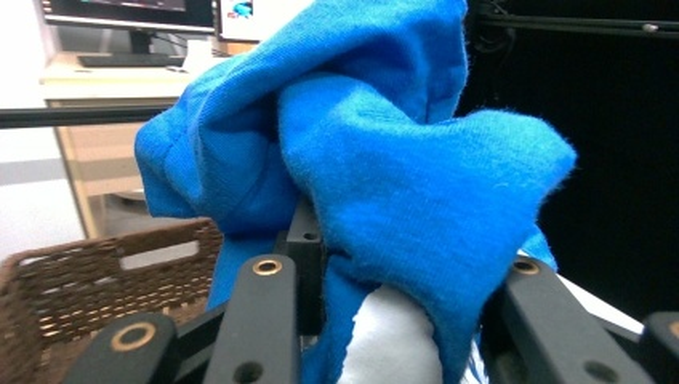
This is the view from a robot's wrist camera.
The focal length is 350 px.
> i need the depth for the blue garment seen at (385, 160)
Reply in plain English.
Looking through the camera, the blue garment seen at (385, 160) is about 7.0 centimeters away.
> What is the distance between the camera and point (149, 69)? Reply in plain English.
In this image, the depth of point (149, 69) is roughly 130.9 centimeters.
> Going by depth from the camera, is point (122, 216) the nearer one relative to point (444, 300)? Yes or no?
No
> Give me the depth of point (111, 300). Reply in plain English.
The camera sees point (111, 300) at a depth of 39.0 centimeters.
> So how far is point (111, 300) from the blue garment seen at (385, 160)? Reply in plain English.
The segment joining point (111, 300) and the blue garment seen at (385, 160) has a length of 43.7 centimeters.
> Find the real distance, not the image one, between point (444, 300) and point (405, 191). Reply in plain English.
In the real scene, point (444, 300) and point (405, 191) are separated by 2.2 centimeters, point to point.
